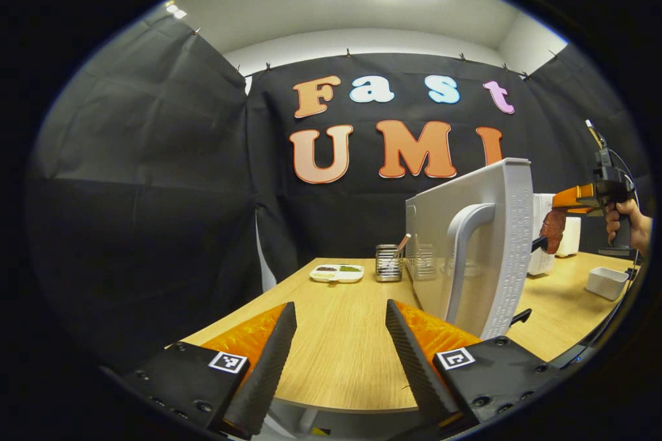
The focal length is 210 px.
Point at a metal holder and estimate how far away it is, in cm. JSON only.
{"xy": [388, 261], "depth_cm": 59.6}
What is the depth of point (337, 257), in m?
1.01
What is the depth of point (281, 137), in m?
1.02
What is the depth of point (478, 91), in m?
0.79
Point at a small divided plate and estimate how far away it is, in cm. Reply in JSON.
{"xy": [327, 273], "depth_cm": 60.7}
